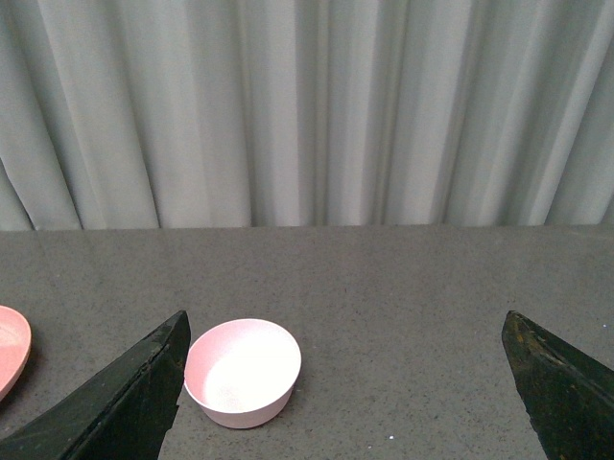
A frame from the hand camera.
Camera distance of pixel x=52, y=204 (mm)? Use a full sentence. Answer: From where the picture was taken, pixel x=52, y=204 is about 672 mm away.
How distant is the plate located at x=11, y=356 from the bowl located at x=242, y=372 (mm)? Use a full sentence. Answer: The bowl located at x=242, y=372 and the plate located at x=11, y=356 sit about 274 mm from each other.
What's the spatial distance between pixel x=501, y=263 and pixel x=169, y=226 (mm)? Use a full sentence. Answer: The vector from pixel x=501, y=263 to pixel x=169, y=226 has a length of 600 mm.
